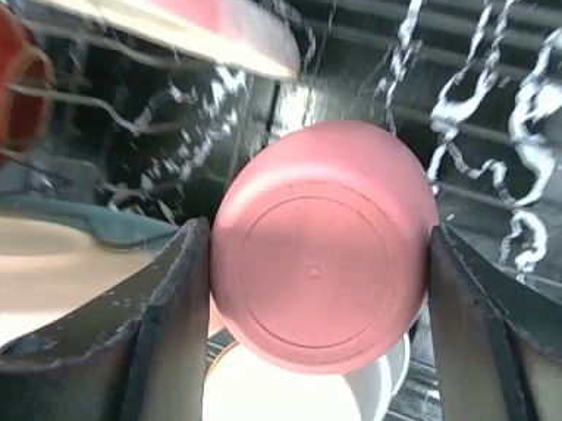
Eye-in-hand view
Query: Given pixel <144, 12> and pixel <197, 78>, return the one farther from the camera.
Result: pixel <197, 78>
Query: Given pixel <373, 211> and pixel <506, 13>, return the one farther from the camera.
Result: pixel <506, 13>
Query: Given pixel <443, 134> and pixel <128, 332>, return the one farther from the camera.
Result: pixel <443, 134>
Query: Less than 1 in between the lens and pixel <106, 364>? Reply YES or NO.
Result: NO
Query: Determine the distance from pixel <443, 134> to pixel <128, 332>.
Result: around 9.3 in
